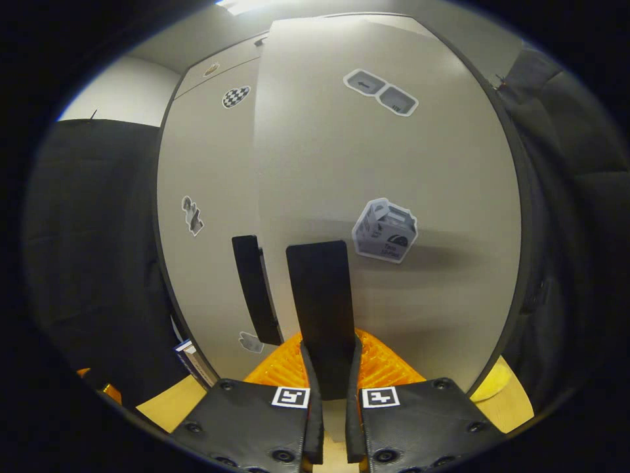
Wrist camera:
The photo places point [202, 336] at a depth of 31 cm.
Between point [163, 251] and point [197, 221], the one lying at greater depth is point [163, 251].
Point [239, 159] lies at roughly 22 cm from the camera.
Looking at point [438, 205] and point [395, 330], what sits nearer the lens is point [438, 205].
Point [378, 318] has a depth from the camera of 19 cm.
As the crow flies, point [163, 251] to point [395, 330] is 39 cm.
